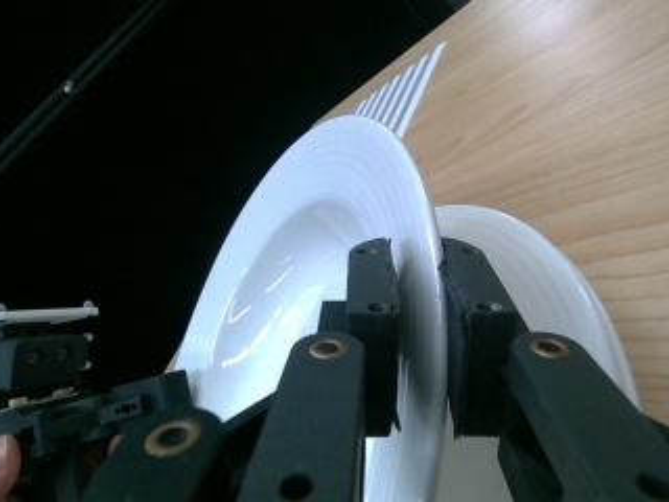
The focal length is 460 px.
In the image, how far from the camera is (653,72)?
19.3 centimetres

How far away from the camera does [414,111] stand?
0.410 m

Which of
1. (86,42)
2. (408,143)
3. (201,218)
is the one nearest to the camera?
(408,143)

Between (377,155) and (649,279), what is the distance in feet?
0.325

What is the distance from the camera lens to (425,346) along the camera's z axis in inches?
3.32

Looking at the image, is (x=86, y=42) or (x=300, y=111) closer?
(x=86, y=42)

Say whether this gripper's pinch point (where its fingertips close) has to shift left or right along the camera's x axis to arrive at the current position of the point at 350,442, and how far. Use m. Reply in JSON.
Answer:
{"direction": "left", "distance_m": 0.017}

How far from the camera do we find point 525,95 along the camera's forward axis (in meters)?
0.271

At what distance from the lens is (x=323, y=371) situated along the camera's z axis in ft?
0.213

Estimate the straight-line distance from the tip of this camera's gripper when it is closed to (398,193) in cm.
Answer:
2.6

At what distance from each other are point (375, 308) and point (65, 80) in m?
1.245

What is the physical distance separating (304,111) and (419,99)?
1047 mm

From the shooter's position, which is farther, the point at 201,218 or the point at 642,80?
the point at 201,218

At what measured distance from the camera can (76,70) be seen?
1.093 metres

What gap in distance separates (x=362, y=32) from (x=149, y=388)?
1480 millimetres

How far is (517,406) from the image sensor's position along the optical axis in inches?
2.65

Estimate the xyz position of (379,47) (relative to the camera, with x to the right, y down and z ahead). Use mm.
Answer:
(153, -684, 1511)

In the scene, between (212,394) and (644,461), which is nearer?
(644,461)

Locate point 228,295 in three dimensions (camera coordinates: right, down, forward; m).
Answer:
(-0.053, 0.023, 0.236)

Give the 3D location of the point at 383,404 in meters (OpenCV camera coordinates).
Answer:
(0.009, 0.027, 0.079)

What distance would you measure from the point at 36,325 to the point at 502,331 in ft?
0.979

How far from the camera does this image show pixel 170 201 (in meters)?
1.248

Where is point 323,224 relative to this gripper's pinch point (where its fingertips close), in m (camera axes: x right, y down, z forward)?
(-0.023, -0.017, 0.081)

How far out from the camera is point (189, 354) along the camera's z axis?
24.1 centimetres

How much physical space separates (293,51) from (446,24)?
38.04 inches

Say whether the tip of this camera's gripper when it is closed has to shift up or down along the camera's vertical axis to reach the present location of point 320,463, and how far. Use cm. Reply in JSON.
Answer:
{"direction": "down", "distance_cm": 1.6}

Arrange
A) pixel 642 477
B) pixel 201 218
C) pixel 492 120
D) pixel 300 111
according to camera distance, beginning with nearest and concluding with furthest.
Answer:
pixel 642 477, pixel 492 120, pixel 201 218, pixel 300 111
